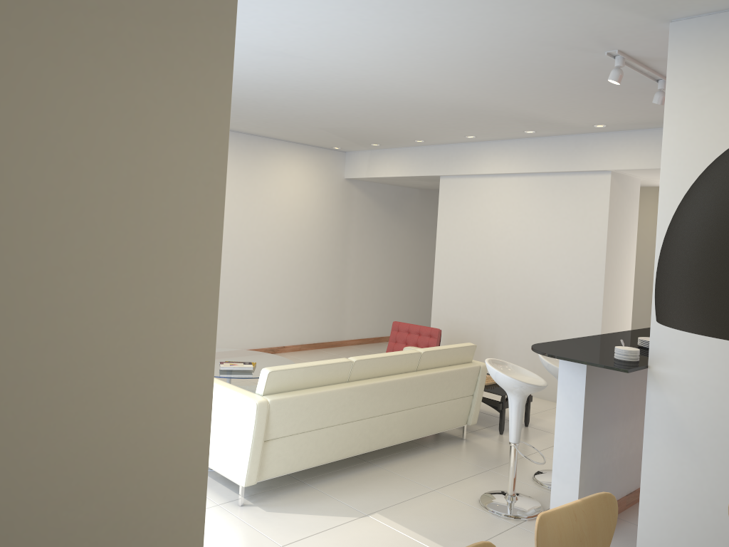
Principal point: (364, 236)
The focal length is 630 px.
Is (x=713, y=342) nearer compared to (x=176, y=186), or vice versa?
(x=176, y=186)

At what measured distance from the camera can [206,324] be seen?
205cm

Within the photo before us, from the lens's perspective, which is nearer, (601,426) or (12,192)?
(12,192)

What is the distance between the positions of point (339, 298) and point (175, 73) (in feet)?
28.0

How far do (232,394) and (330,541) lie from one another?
1.14 metres

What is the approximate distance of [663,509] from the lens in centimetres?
353

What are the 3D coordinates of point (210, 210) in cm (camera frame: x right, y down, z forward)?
(-50, -8, 204)

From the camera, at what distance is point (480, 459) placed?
5391 mm

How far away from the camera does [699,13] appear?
3.49 meters

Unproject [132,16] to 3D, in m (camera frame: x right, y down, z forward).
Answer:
(-0.68, -0.64, 1.84)

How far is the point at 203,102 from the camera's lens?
2.01 m

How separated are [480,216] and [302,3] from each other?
5.21 meters

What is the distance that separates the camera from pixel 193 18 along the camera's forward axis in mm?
1972

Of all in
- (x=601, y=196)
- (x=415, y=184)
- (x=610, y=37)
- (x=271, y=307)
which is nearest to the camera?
(x=610, y=37)

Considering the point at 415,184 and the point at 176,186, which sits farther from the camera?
the point at 415,184

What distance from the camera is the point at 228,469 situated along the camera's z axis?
4.26 metres

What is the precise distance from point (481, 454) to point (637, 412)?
1471mm

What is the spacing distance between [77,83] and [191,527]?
1.42 meters

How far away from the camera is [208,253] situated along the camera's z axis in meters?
2.04

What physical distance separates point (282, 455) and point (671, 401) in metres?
2.49

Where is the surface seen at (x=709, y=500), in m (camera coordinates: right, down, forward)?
(1.84, 1.41, 3.36)

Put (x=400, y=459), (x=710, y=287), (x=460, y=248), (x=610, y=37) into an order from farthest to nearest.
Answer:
(x=460, y=248), (x=400, y=459), (x=610, y=37), (x=710, y=287)

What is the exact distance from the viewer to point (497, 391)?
241 inches
